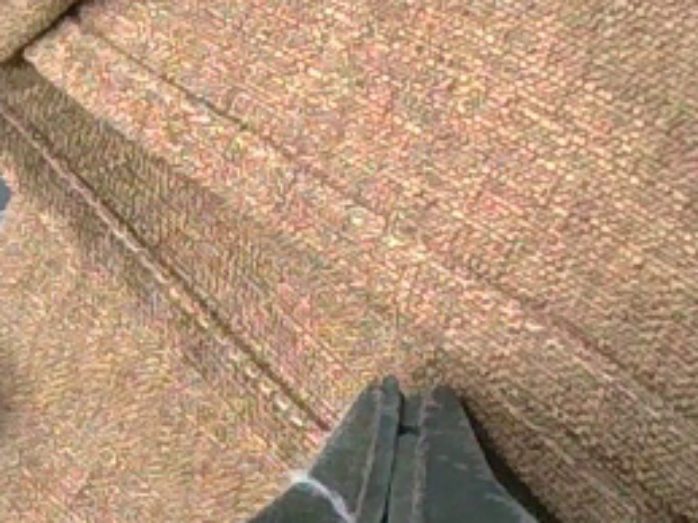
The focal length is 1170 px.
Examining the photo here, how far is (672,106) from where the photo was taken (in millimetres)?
121

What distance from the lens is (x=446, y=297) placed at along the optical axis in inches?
5.53

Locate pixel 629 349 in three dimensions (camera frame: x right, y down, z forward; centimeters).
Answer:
(3.1, 1.0, 12.5)

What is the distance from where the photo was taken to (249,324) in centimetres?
16.7

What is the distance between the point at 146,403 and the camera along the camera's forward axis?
18.3 centimetres

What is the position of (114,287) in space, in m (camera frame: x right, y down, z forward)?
(-0.036, 0.004, 0.186)

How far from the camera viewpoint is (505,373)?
135 millimetres

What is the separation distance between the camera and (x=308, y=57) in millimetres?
156

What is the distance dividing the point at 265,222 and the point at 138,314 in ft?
0.112

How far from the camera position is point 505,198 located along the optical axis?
0.136 meters

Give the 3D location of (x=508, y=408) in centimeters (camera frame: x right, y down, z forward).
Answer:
(1.9, 1.7, 13.6)

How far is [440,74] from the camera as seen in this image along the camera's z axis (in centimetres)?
14.3

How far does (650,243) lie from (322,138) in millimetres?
50

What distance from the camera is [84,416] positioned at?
0.190m

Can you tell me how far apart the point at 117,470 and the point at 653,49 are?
108 millimetres
